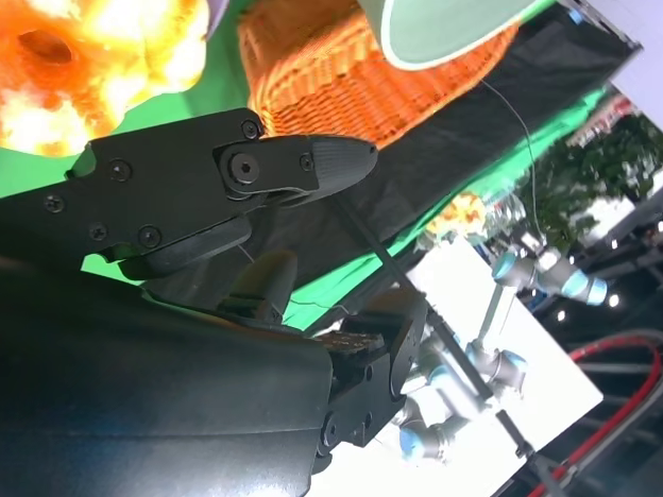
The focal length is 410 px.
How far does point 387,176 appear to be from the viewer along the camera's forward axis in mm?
956

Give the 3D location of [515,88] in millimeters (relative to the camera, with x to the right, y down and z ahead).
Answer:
(457, -397, 1004)

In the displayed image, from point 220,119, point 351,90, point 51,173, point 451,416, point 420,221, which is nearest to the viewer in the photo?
point 220,119

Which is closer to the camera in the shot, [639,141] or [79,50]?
[79,50]

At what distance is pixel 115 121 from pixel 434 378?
133.6 centimetres

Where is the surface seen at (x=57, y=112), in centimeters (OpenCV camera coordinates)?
(-11.9, -6.0, 17.9)

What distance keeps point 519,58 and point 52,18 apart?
3.625 feet

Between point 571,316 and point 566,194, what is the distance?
1.645 metres

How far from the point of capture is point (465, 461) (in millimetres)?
1643

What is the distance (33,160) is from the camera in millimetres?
273

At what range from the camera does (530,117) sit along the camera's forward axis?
3.236 feet

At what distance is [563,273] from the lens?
1.122m

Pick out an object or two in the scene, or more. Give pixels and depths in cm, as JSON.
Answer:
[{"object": "bread", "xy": [86, 54], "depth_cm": 17.6}, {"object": "basket", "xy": [342, 75], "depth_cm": 43.4}]

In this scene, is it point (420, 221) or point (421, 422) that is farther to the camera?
point (421, 422)

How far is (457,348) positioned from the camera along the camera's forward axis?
85.6cm

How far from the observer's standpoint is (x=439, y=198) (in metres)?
0.954

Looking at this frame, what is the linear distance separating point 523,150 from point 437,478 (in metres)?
1.322

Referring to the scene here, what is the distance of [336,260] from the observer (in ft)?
2.980
